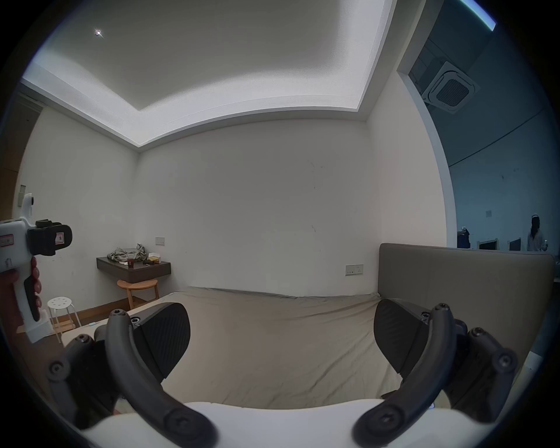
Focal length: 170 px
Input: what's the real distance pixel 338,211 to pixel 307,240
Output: Roughly 0.39 metres in a straight line.
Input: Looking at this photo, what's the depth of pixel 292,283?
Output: The camera is 1.49 metres from pixel 292,283.
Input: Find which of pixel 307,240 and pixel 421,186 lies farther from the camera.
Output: Looks like pixel 307,240.
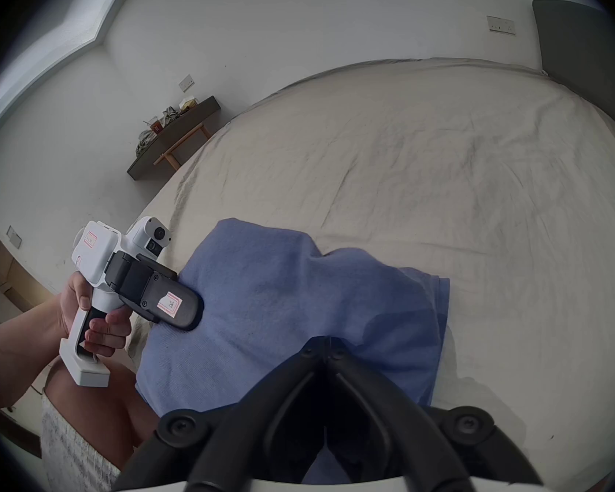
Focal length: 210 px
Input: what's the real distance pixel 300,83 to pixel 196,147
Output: Roughly 0.90 metres in a straight line.
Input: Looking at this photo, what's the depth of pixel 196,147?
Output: The camera is 1.36 metres from pixel 196,147.
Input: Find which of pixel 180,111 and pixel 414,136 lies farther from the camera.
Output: Looks like pixel 180,111.
